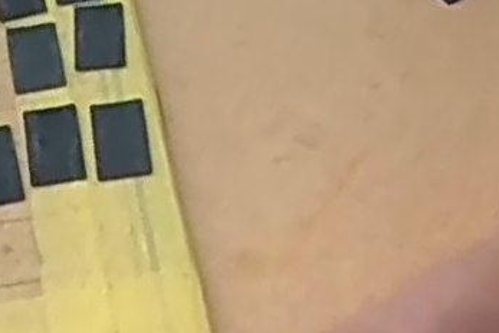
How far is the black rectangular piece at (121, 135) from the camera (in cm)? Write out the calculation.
Edges: (116, 103), (126, 179)
Actual size ≈ 3.3 cm
Size in pixels = √((126 − 116)² + (179 − 103)²) = 77 px
Focal length ≈ 980 px
Depth = focal length × actual size ÷ size in pixels = 980 × 3.3 ÷ 77 = 42.0 cm
